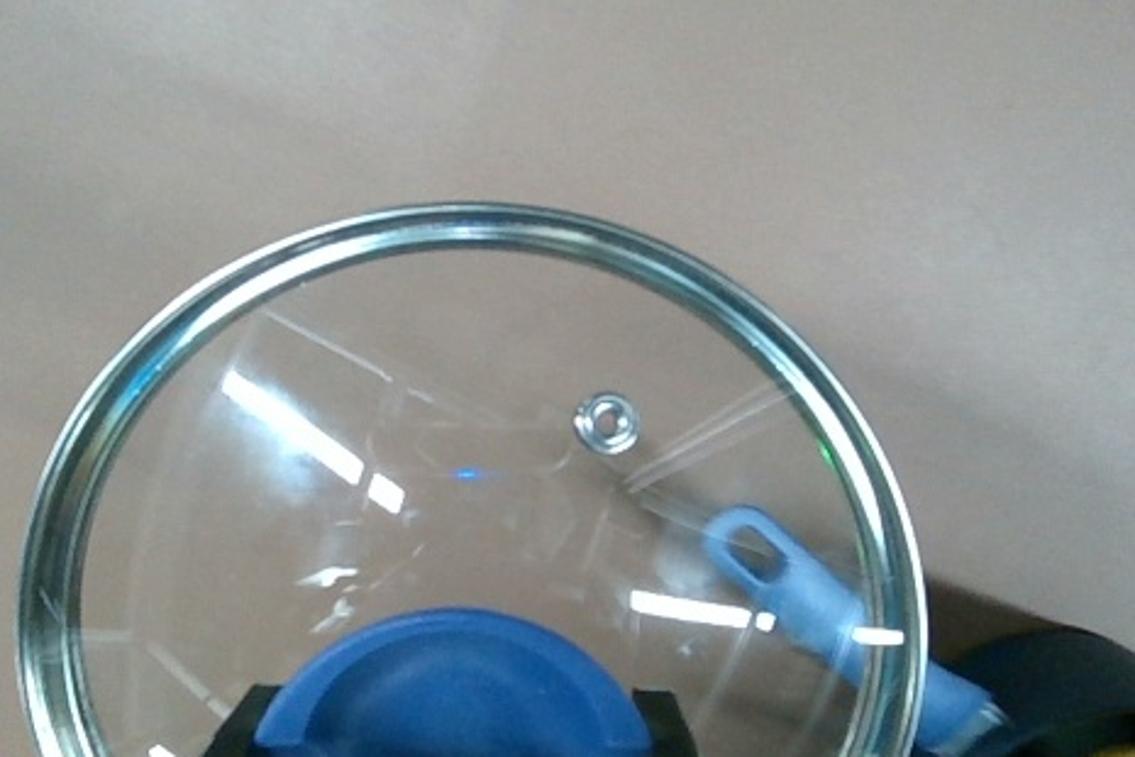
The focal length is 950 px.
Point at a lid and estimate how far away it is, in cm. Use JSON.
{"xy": [516, 411], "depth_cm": 41.3}
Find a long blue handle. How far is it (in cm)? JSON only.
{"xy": [955, 694], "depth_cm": 40.7}
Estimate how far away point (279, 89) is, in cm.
44.1
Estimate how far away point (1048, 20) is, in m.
0.418
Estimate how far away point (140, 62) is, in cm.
44.2
